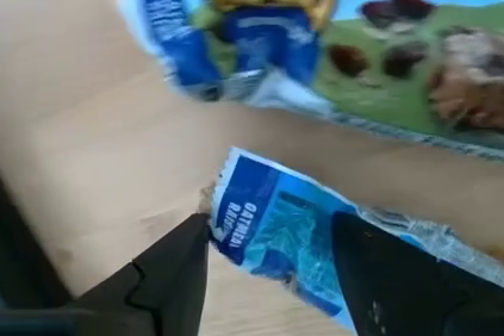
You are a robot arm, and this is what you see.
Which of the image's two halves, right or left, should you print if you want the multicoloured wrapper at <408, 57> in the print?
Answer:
right
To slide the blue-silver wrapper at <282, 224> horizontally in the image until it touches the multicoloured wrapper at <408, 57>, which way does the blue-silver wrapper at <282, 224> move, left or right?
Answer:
right
